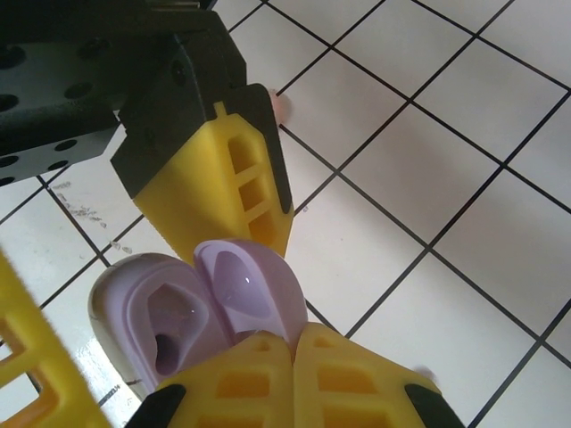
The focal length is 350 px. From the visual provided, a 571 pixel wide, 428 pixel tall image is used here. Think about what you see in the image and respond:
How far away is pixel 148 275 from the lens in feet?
0.253

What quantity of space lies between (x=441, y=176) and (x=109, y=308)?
0.948 ft

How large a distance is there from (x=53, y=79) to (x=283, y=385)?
0.264 ft

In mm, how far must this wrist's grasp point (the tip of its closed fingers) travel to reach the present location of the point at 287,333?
15

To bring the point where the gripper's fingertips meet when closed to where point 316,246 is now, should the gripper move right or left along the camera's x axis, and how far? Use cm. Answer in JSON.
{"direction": "right", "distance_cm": 2.4}

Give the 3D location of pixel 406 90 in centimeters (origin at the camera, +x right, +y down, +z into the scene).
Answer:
(11.5, -12.1, 33.2)

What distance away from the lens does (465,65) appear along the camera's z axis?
334 mm

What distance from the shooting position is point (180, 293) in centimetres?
8.3

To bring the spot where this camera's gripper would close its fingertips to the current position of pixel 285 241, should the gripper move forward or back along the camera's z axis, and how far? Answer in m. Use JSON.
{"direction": "forward", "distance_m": 0.021}

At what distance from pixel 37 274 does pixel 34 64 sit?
1.017ft

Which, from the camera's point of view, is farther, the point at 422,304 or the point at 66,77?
the point at 422,304

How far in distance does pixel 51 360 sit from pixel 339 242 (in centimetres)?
24.6

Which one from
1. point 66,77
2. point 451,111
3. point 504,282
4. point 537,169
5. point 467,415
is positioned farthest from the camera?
point 451,111

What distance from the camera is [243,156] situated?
98 mm

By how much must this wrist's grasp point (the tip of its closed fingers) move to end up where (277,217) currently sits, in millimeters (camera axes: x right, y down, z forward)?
(-4, -35, 16)

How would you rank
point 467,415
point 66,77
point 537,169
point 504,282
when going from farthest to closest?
1. point 537,169
2. point 504,282
3. point 467,415
4. point 66,77

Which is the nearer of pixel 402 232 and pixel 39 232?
pixel 402 232

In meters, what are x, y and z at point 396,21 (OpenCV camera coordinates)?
(0.114, -0.201, 0.359)

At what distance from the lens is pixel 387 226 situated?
292 millimetres

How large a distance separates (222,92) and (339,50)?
30.7 cm

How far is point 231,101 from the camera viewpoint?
0.305ft

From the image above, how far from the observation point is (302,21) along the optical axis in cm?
37.3

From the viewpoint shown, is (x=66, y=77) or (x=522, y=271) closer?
(x=66, y=77)

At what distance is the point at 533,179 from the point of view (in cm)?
29.1

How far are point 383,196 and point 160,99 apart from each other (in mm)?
237

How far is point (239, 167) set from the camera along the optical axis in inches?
3.86

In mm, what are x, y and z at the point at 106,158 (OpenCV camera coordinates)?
(-176, -58, 344)
